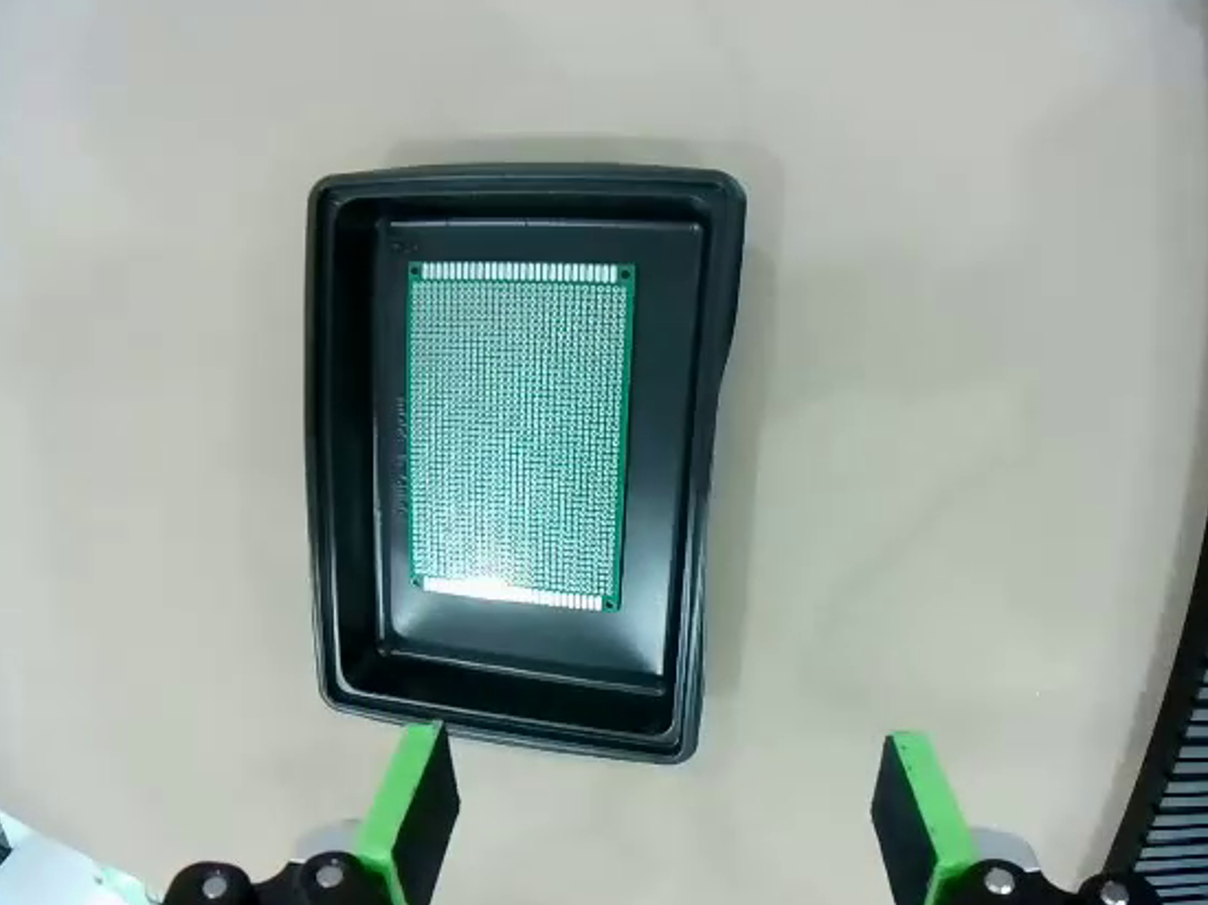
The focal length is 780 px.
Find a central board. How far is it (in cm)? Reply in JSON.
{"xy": [519, 436], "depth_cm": 26.5}
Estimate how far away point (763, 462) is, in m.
0.256
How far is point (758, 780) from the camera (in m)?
0.289
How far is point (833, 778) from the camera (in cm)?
28.4
